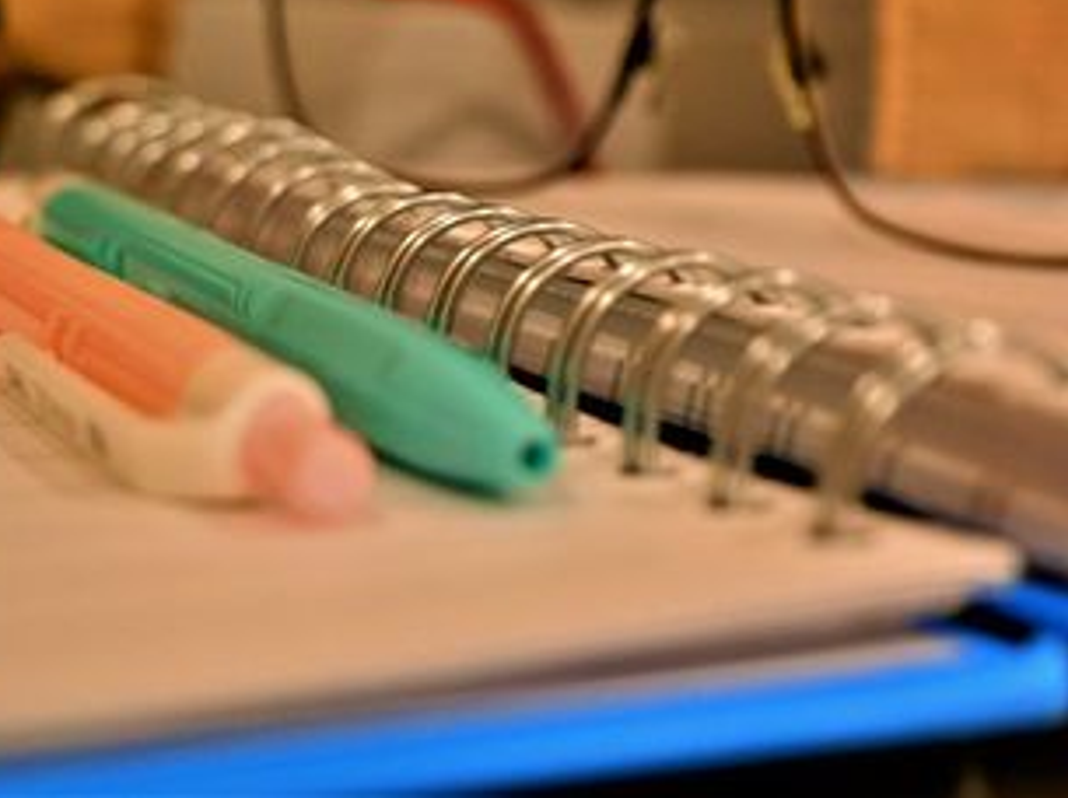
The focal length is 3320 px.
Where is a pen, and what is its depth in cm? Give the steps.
Pixel: (323, 341)
Opposite edges: (50, 194), (555, 467)
Span in pixels = √((555 − 50)² + (467 − 194)²) = 574 px
Actual span ≈ 6.0 cm
Distance from the camera = focal length × actual span / span in pixels = 3320 × 6.0 / 574 = 34.7 cm
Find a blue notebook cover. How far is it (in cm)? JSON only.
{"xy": [562, 726], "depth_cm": 29.3}
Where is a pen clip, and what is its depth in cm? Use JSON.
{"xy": [124, 428], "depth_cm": 33.8}
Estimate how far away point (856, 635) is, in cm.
31.5
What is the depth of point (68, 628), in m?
0.293
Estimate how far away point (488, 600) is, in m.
0.301
